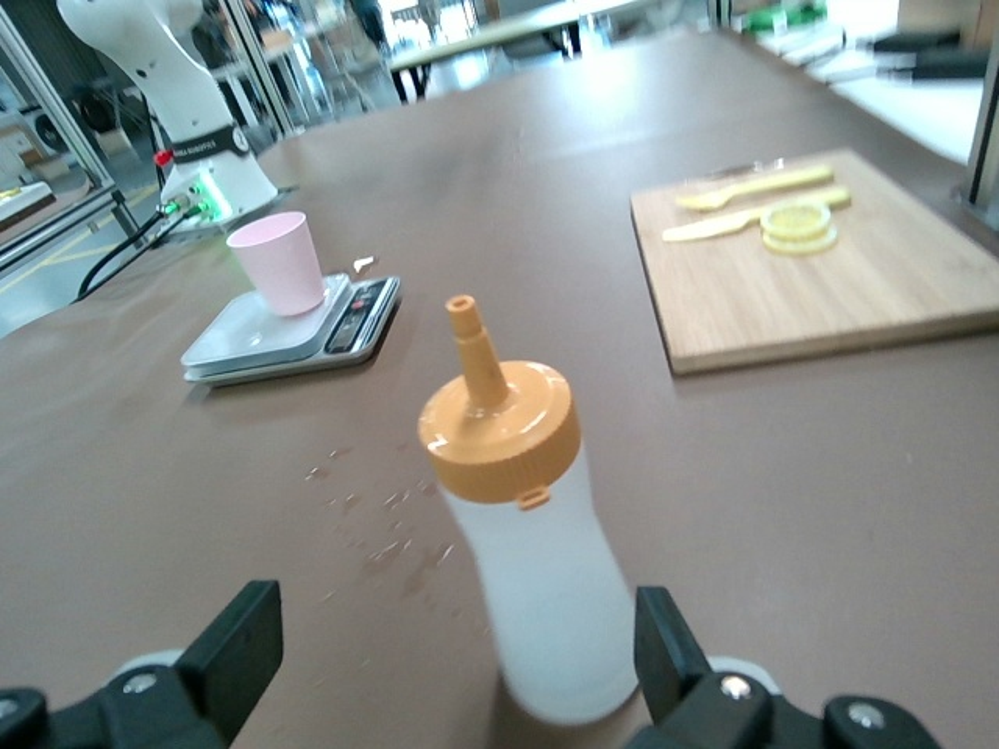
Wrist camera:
open gripper how much for the pink cup?
A. 0.037m B. 0.065m
B. 0.065m
Longest visible extent of the pink cup?
A. 0.103m B. 0.226m
A. 0.103m
Which sits in front relative to the camera, the small steel kitchen scale or the bottle?
A. the bottle B. the small steel kitchen scale
A. the bottle
